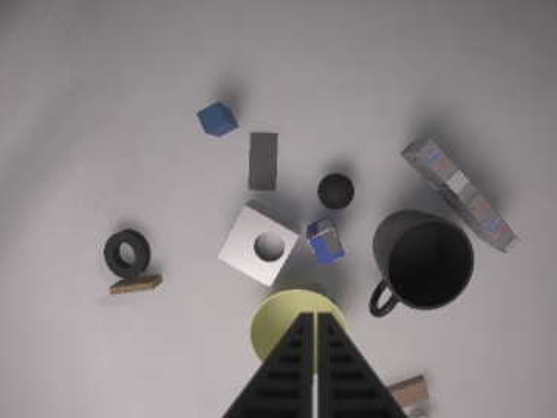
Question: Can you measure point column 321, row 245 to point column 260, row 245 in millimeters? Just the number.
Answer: 80

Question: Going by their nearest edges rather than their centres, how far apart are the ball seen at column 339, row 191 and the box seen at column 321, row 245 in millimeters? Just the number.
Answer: 10

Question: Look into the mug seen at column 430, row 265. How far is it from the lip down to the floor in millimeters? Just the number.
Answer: 89

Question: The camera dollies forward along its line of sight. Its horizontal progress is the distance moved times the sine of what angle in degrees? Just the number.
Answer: 8

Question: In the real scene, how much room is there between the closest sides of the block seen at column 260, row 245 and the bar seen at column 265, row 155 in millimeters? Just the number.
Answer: 11

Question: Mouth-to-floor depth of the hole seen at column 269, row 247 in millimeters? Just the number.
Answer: 26

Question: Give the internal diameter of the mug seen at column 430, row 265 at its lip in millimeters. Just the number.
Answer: 84

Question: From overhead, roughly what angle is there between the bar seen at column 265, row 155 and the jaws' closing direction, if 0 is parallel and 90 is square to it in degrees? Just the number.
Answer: 88

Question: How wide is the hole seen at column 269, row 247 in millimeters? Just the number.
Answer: 32

